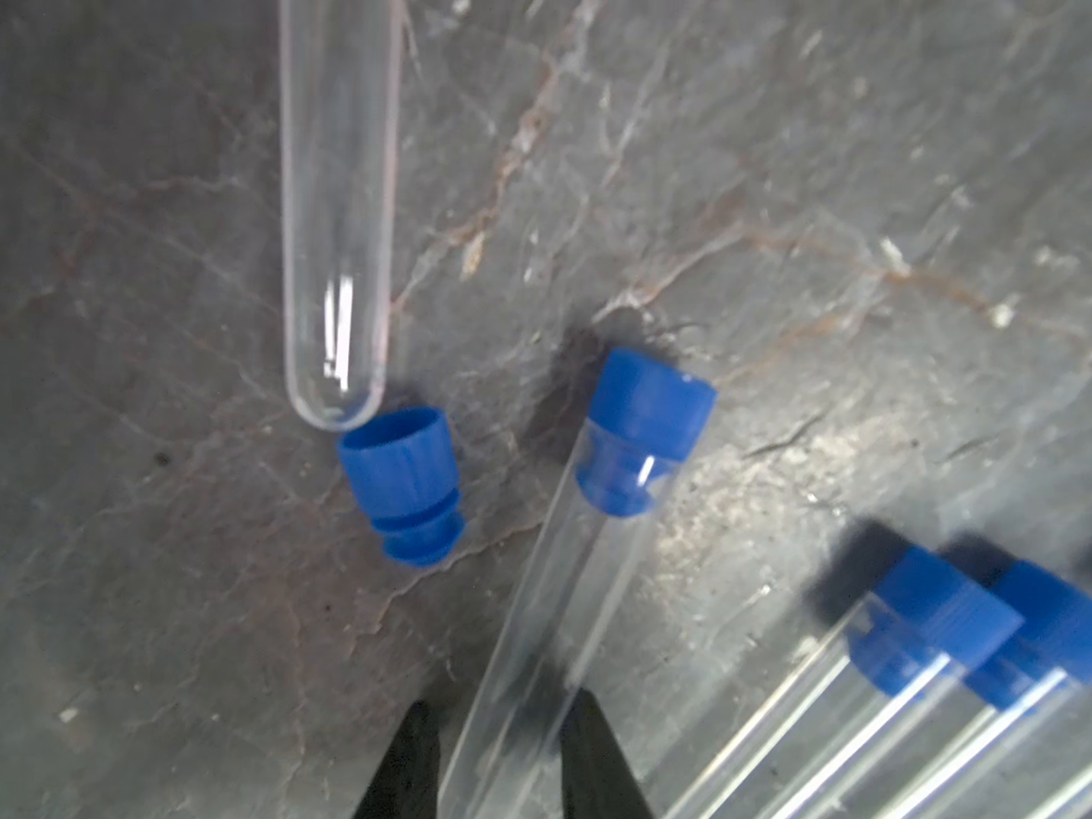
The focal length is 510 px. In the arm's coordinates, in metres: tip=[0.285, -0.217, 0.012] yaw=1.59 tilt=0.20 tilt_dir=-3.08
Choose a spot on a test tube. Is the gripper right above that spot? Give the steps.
Test tube: at (341, 34)
Where the gripper would land: (493, 723)
Gap right in the image: about -0.020 m
Gap up in the image: about 0.105 m
Image right, in the arm's axes = (cos(yaw), sin(yaw)) = (cos(1.59), sin(1.59)) = (-0.019, 1.000)
Image up, in the arm's axes = (-sin(yaw), cos(yaw)) = (-1.000, -0.019)
Move = gap right * image right + gap up * image up = -0.020 * (-0.019, 1.000) + 0.105 * (-1.000, -0.019) = (-0.105, -0.022) m
Target = tip + move = (0.285, -0.217) + (-0.105, -0.022) = (0.180, -0.239) m
Distance to move = sqrt((-0.105)^2 + (-0.022)^2) = 0.107 m
Lined up (within 0.02 m)? 0.107 >= 0.02, so no
